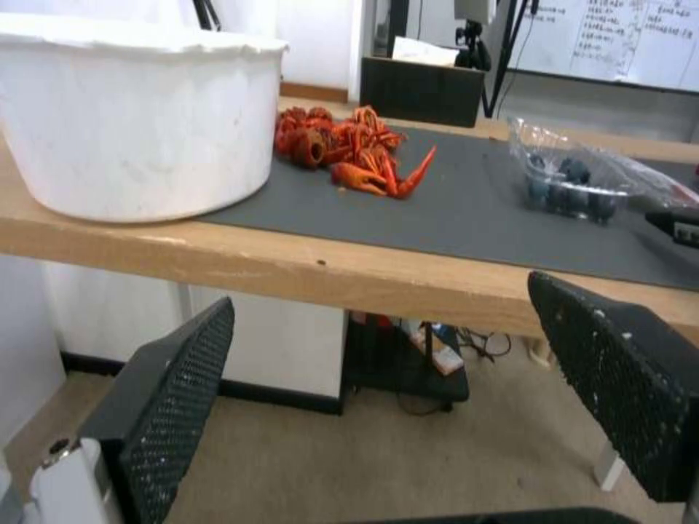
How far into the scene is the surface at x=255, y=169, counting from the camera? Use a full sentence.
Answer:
In this image, the depth of the surface at x=255, y=169 is roughly 284 mm.
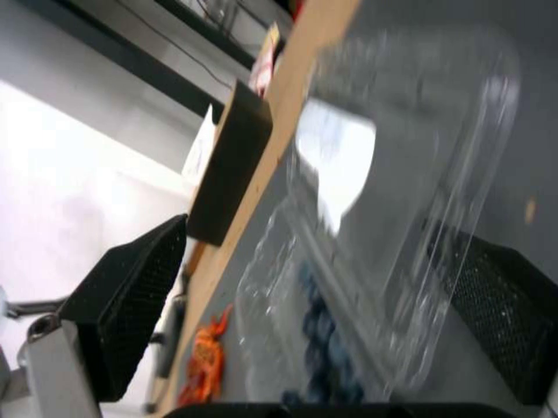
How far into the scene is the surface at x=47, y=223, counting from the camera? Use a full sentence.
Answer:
In this image, the depth of the surface at x=47, y=223 is roughly 678 mm.
